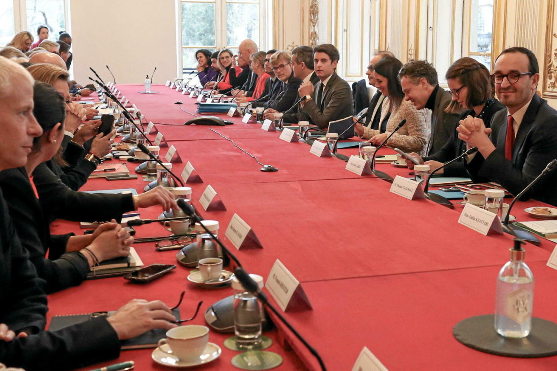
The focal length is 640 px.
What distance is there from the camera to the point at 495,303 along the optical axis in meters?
1.32

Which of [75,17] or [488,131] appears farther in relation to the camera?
[75,17]

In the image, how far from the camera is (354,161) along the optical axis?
302cm

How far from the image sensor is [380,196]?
8.09 feet

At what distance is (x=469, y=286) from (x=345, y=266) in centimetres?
31

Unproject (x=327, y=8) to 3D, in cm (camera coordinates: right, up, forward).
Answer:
(75, 270, 980)

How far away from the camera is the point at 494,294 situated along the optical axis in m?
1.42

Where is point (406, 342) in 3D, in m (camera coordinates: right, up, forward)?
(0.24, -0.29, 1.19)

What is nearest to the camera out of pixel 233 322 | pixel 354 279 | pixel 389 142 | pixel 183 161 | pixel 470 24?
pixel 233 322

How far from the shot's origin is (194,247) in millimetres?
1764

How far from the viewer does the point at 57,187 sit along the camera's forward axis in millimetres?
2186

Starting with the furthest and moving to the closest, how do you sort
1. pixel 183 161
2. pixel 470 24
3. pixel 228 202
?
pixel 470 24
pixel 183 161
pixel 228 202

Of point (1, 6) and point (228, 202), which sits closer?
point (228, 202)

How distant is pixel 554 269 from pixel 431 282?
0.34m

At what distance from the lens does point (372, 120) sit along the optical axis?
4684 millimetres

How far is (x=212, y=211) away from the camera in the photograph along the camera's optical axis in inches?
87.8

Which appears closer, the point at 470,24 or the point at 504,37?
the point at 504,37

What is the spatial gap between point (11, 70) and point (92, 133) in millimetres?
2190

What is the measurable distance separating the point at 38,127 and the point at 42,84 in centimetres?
34

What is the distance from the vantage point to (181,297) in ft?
4.68

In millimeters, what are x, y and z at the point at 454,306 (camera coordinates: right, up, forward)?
(372, -257, 1359)

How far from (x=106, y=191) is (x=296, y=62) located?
339cm

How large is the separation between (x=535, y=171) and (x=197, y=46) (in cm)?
998
